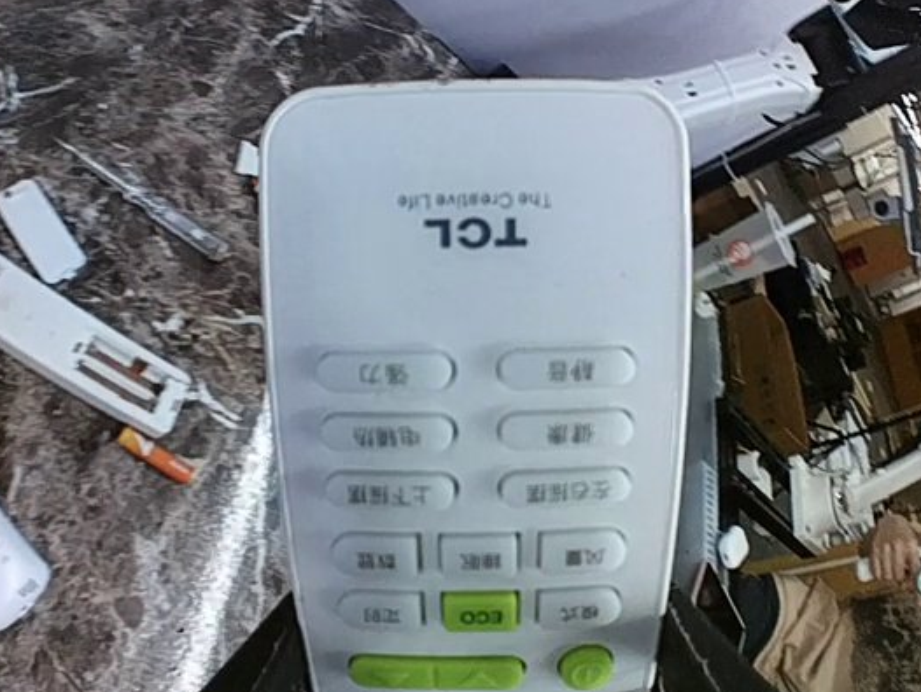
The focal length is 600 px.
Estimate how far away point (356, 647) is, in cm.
7.8
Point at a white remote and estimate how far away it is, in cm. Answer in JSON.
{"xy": [477, 254], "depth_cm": 7.2}
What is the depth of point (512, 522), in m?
0.076
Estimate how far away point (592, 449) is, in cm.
7.5
